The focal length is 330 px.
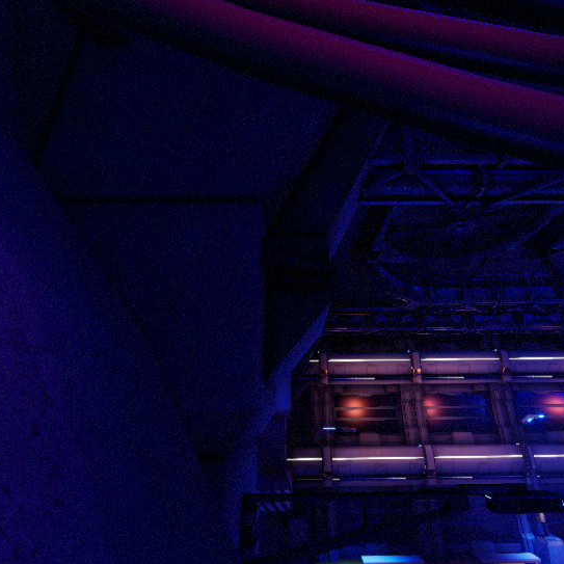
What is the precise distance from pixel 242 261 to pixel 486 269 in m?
16.6

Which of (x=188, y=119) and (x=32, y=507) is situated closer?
(x=32, y=507)

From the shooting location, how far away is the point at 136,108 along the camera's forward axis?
3.52m

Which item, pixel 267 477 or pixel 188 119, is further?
pixel 267 477

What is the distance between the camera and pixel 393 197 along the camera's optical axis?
5175 mm

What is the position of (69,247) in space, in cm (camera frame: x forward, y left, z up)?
(178, 109, 18)

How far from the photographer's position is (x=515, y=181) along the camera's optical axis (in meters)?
4.68

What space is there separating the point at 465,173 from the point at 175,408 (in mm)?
4975

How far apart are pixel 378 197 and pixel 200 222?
3.26m

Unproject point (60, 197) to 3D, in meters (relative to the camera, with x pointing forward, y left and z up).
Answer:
(3.18, 2.05, 0.79)

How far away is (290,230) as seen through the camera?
370cm

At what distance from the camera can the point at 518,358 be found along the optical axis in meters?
17.9

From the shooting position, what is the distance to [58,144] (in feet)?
11.1

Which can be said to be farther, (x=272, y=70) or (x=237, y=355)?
(x=237, y=355)

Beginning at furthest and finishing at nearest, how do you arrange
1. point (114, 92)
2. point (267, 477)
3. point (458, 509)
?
point (267, 477), point (114, 92), point (458, 509)

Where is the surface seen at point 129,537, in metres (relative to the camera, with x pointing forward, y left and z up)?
(0.92, 0.39, -0.66)

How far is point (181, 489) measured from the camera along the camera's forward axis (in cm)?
135

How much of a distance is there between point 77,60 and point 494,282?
14212mm

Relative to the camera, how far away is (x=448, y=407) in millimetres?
18321

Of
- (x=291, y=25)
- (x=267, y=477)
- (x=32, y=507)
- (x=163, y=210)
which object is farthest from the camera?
(x=267, y=477)

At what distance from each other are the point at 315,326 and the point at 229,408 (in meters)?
1.47

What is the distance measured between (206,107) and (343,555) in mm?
19859

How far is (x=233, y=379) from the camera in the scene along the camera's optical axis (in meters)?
2.51
